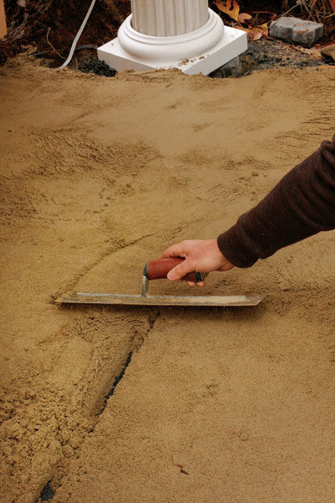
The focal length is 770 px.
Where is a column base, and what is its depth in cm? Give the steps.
Pixel: (174, 48)
Endpoints: (98, 54), (247, 44)
Size in pixels = √((247 - 98)² + (54 - 44)²) = 149 px
Physical size ≈ 45.0 cm
Depth = focal length · physical size / size in pixels = 770 · 45.0 / 149 = 232.6 cm
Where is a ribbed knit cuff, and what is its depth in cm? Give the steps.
Pixel: (235, 249)
Endpoints: (223, 232), (249, 266)
Size in pixels = √((249 - 223)² + (266 - 232)²) = 43 px
Physical size ≈ 8.2 cm
Depth = focal length · physical size / size in pixels = 770 · 8.2 / 43 = 146.8 cm
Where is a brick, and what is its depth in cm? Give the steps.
Pixel: (296, 31)
Endpoints: (270, 27), (322, 34)
Size in pixels = √((322 - 270)² + (34 - 27)²) = 52 px
Physical size ≈ 17.3 cm
Depth = focal length · physical size / size in pixels = 770 · 17.3 / 52 = 256.2 cm
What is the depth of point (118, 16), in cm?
267.1
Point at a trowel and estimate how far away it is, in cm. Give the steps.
Pixel: (169, 299)
Endpoints: (56, 301), (261, 295)
Size in pixels = √((261 - 56)² + (301 - 295)²) = 205 px
Physical size ≈ 42.9 cm
Depth = focal length · physical size / size in pixels = 770 · 42.9 / 205 = 161.1 cm
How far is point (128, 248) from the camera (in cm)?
176.5
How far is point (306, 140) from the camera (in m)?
1.951
